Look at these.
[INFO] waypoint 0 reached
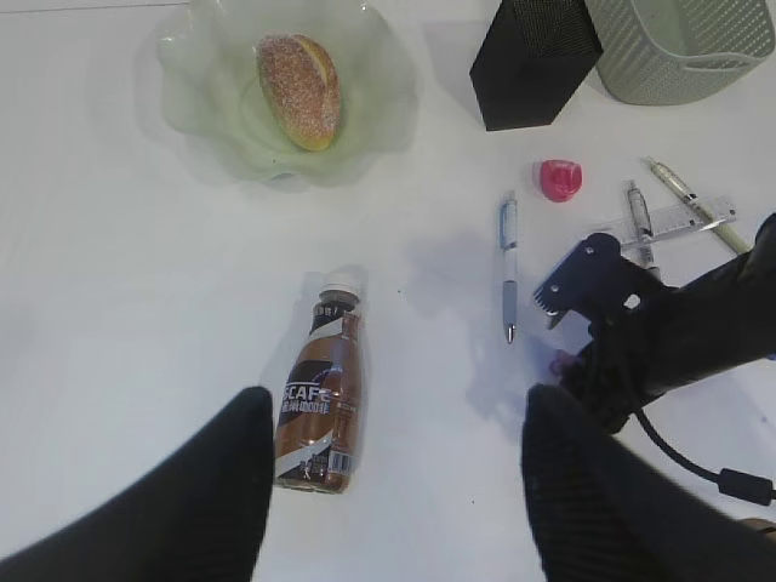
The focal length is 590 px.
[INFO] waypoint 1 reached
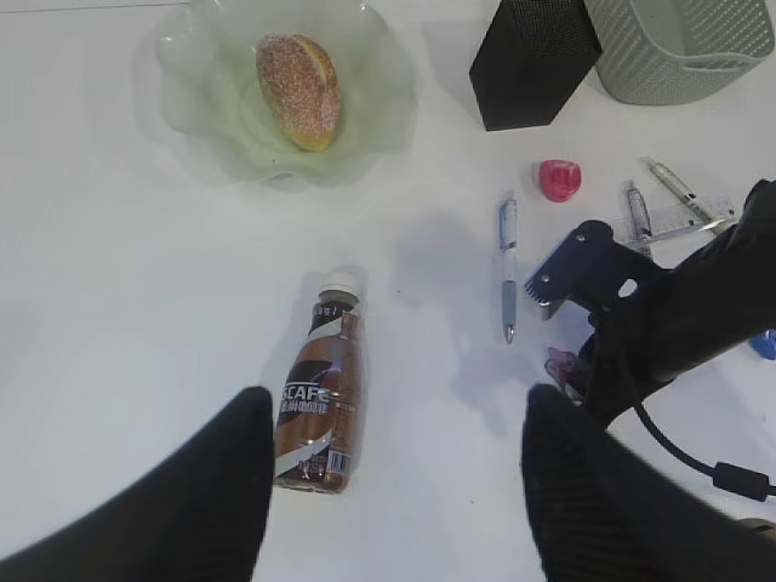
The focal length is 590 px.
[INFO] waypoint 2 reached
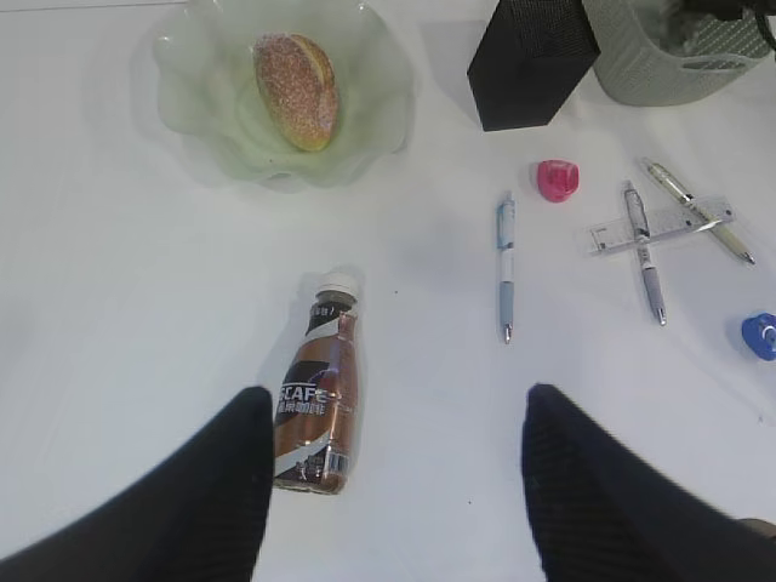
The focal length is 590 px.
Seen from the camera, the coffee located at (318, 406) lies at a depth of 41.8 cm.
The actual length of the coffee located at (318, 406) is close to 15.1 cm.
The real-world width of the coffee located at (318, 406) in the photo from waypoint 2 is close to 5.7 cm.
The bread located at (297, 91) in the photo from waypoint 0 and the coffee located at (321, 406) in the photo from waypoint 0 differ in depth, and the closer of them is the coffee.
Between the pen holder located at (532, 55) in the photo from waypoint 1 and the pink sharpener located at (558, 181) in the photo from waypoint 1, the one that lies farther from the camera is the pink sharpener.
